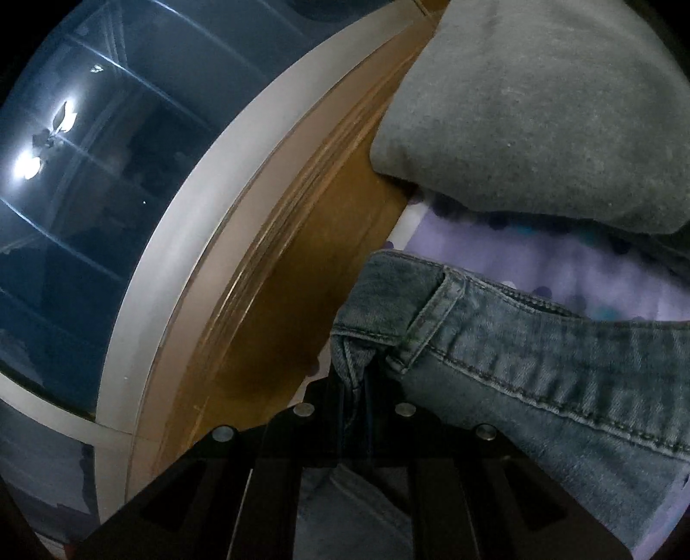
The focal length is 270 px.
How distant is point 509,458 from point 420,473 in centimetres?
2.7

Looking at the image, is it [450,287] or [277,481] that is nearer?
[277,481]

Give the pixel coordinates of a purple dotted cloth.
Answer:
[573,276]

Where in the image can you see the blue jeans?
(539, 365)

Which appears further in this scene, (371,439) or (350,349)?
(350,349)

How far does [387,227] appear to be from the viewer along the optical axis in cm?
17.4

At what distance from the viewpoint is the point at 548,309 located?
0.095 metres

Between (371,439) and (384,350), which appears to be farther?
(384,350)

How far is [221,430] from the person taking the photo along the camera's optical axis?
0.066m

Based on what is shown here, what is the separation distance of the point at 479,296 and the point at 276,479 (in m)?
0.110

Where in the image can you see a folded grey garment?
[539, 120]

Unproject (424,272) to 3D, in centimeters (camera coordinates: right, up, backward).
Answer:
(3.5, 0.7, -11.7)

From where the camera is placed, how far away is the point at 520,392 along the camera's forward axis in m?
0.081

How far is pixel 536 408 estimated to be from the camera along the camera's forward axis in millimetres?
75

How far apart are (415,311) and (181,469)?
0.109m

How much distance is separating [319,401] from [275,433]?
2.2 centimetres

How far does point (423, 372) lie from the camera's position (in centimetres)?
10.3

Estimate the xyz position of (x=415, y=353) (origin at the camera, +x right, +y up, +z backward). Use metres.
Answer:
(0.030, -0.029, -0.113)

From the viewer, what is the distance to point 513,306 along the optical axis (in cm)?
10.7

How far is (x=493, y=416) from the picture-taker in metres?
0.081
